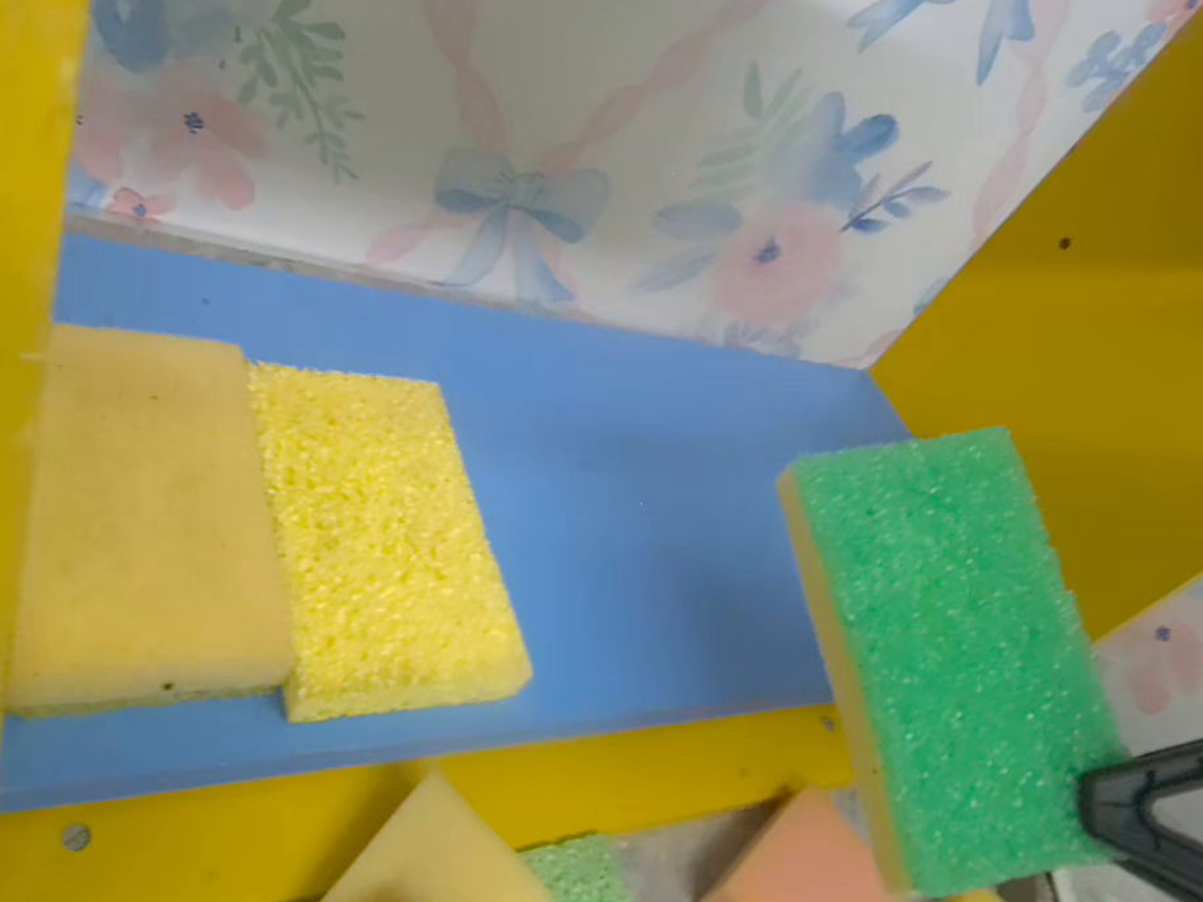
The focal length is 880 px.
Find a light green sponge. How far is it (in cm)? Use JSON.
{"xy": [957, 656], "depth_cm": 25.3}
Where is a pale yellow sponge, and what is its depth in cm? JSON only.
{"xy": [408, 635], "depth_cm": 26.5}
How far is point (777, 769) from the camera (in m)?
0.511
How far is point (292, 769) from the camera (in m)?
0.250
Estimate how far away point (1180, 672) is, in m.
0.730
